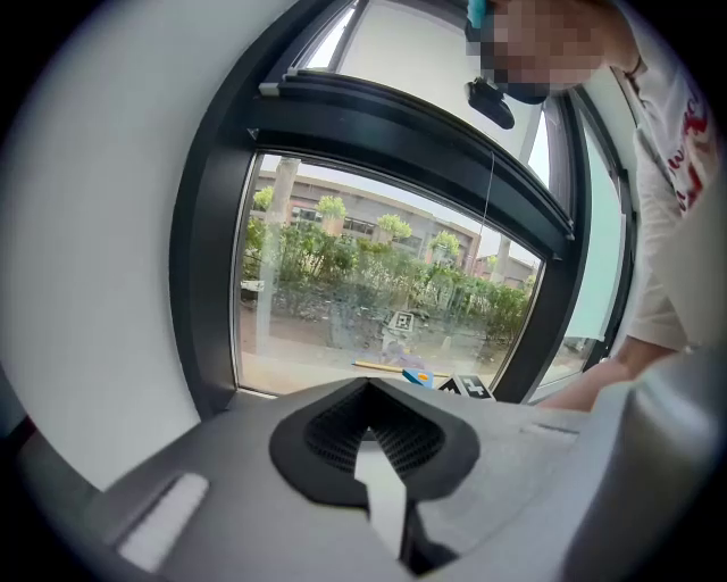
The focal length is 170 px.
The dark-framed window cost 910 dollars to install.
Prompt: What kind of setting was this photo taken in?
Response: It was taken indoors, beside a window that looks out on greenery and a building.

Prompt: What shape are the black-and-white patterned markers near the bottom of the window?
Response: Square

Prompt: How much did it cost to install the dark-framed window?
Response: 910 dollars

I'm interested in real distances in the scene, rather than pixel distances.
Prompt: Distance between the point at (249, 318) and the point at (259, 338) please
Response: approx. 5.3 cm

Prompt: Measure the spot at (417, 376) to the pane at (365, 284), straight line.
Response: approx. 25.3 cm

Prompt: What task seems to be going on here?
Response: Someone seems to be working with a gripper at a window ledge that has a few small items on it.

